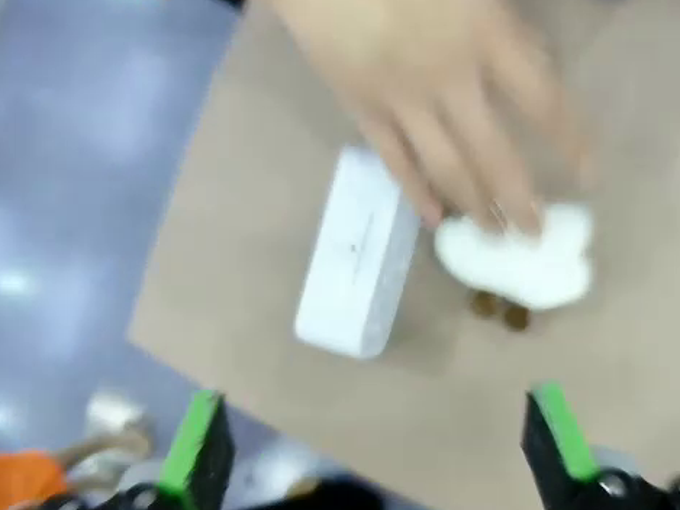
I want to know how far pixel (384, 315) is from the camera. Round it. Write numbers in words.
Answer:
thirty-six centimetres
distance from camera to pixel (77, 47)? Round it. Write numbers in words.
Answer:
one hundred ninety-one centimetres
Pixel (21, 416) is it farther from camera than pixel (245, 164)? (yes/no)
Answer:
yes
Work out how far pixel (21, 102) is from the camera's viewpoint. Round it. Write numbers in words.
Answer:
two hundred four centimetres
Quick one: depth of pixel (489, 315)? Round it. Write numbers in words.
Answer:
thirty-five centimetres
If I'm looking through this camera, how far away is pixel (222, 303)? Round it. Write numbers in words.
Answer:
forty-five centimetres
